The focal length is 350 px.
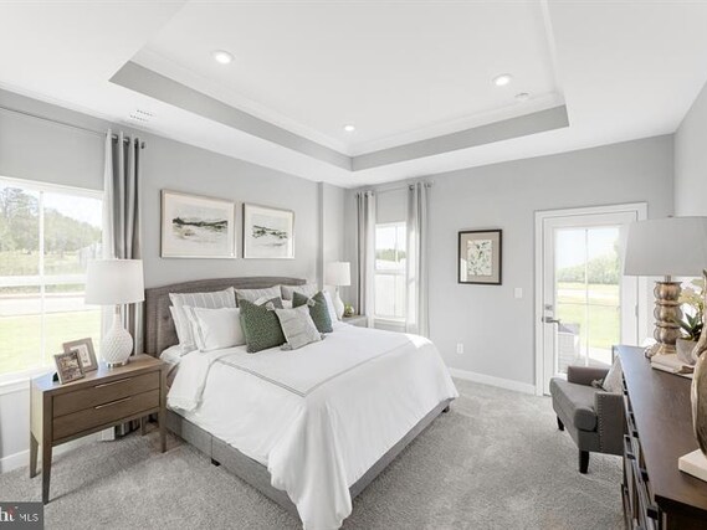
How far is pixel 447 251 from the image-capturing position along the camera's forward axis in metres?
4.40

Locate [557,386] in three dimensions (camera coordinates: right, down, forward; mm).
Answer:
(1596, 953, 2727)

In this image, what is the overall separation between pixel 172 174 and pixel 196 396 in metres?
2.07

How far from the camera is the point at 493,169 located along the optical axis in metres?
4.05

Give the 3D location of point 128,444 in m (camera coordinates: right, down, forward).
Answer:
(-1.77, 1.42, 2.76)

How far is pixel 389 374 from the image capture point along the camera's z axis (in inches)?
103

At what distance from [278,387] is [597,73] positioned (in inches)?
109

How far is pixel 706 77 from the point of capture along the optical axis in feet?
7.00

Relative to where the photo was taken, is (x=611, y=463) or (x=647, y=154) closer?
(x=611, y=463)

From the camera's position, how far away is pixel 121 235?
289 centimetres

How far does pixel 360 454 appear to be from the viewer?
210cm

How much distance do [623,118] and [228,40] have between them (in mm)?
3026

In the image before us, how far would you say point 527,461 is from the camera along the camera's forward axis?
255 cm

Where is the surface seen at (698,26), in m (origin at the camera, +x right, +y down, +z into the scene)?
(1.70, -1.18, 1.71)

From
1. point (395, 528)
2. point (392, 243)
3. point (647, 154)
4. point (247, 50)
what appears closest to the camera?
point (395, 528)

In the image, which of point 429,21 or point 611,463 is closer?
point 429,21

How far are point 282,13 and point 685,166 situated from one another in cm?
314

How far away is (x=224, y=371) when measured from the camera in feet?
8.19

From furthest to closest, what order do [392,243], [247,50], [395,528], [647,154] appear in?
[392,243]
[647,154]
[247,50]
[395,528]

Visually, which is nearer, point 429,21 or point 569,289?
point 429,21

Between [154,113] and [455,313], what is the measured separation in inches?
146

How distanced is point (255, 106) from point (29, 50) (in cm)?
155

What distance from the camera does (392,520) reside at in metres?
1.97
